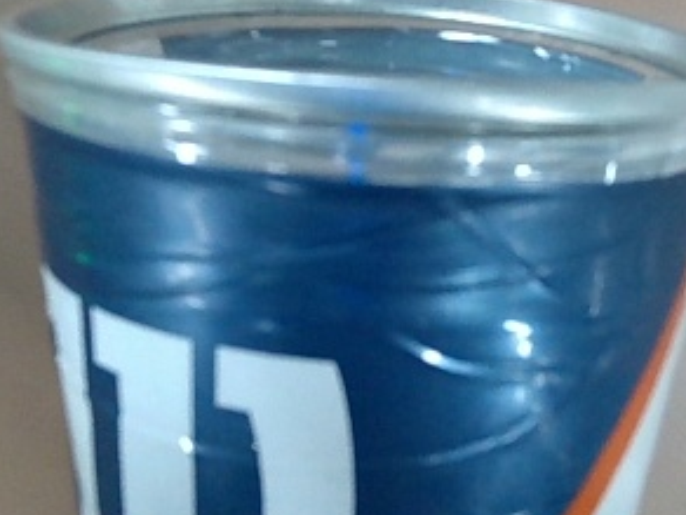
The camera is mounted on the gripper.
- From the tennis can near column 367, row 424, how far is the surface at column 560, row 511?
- around 1.4in
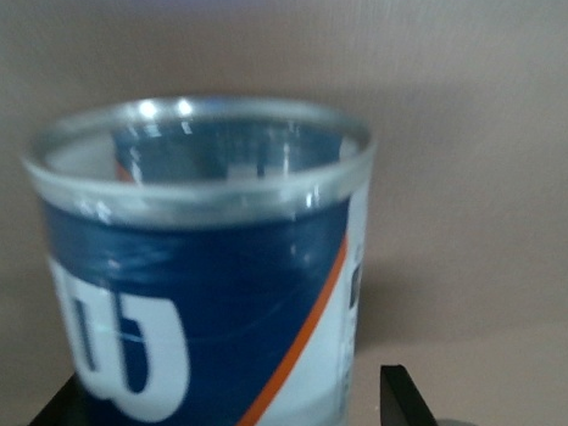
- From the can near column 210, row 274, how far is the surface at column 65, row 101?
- around 3.2in
